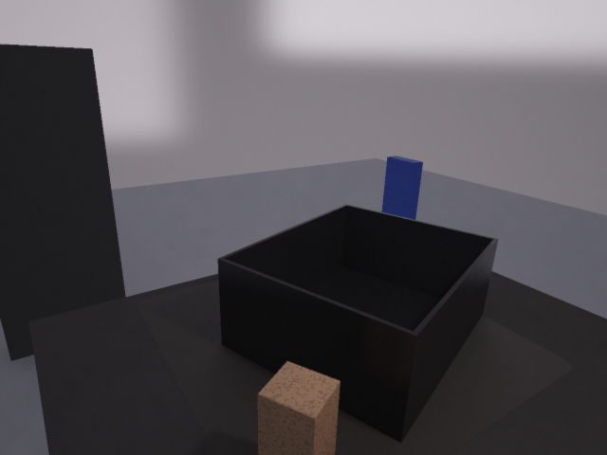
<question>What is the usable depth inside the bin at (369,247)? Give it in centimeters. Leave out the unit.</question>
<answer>12</answer>
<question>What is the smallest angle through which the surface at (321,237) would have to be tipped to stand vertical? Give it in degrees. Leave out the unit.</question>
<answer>0</answer>
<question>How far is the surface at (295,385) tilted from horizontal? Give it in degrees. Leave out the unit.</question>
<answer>0</answer>
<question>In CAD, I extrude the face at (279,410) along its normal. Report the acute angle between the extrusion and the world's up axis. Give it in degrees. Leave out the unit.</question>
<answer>90</answer>
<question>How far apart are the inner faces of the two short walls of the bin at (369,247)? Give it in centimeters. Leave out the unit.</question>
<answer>29</answer>
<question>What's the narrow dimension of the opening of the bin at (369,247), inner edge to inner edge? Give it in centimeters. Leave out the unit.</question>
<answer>24</answer>
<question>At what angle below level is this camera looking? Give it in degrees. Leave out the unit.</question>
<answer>20</answer>
